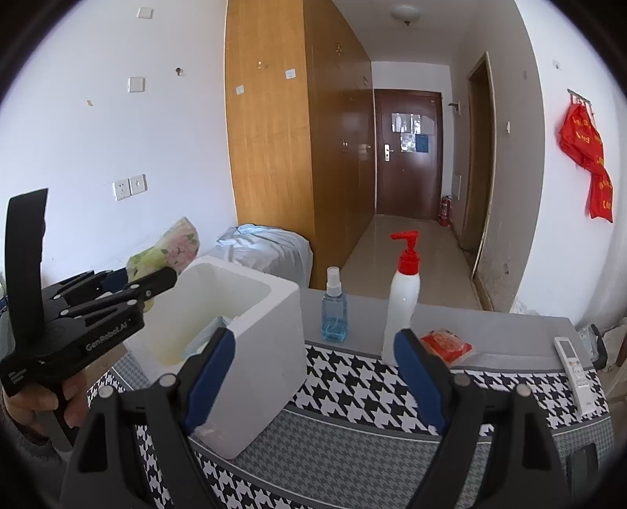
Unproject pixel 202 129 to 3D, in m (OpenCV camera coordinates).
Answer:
(-0.656, -0.810, 1.139)

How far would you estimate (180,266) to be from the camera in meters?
0.191

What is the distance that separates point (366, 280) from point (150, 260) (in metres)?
1.905

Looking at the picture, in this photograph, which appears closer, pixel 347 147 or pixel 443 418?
pixel 443 418

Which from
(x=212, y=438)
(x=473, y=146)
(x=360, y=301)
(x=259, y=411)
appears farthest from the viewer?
(x=473, y=146)

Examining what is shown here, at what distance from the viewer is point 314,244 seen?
4.888 ft

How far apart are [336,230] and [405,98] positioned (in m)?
2.633

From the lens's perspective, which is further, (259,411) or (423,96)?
(423,96)

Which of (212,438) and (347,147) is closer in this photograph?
(212,438)

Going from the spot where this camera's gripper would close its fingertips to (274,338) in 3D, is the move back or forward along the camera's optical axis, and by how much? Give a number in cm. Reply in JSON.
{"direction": "forward", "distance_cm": 9.6}

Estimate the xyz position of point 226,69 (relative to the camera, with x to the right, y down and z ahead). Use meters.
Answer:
(-0.577, -1.305, 1.103)

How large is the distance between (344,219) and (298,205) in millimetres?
729

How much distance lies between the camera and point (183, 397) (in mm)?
63

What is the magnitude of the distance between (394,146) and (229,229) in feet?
9.252

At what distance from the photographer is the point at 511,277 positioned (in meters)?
1.087

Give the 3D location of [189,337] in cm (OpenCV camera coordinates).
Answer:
(-17.9, 10.3, 30.4)

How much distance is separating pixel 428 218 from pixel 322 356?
3638 millimetres

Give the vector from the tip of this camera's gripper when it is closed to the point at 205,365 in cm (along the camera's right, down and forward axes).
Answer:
(-4.3, 0.2, -4.9)

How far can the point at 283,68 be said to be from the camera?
3.347 ft

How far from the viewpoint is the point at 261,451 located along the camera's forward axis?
0.218 m

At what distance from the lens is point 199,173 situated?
1.212 metres

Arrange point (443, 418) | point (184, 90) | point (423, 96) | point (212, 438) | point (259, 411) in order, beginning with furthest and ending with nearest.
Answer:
point (423, 96), point (184, 90), point (259, 411), point (212, 438), point (443, 418)

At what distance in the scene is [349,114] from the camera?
181.1cm

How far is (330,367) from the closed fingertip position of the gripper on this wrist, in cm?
24.1

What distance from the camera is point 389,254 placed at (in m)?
2.376

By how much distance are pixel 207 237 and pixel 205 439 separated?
1.375 meters

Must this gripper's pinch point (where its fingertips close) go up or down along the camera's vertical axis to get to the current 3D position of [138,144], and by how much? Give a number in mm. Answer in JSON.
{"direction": "up", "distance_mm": 614}
